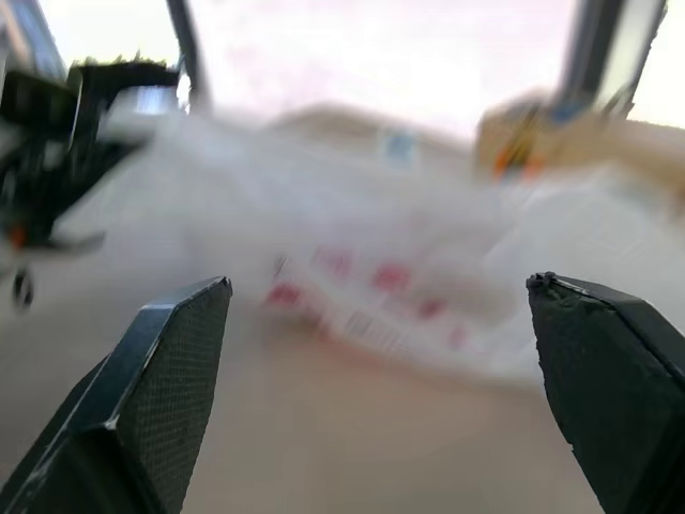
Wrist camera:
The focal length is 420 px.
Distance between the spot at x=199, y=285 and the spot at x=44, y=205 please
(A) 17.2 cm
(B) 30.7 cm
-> A
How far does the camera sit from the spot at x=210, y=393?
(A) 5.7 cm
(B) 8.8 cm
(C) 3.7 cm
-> B
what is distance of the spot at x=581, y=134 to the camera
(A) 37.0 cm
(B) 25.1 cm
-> A
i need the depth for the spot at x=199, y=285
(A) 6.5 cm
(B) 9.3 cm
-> B
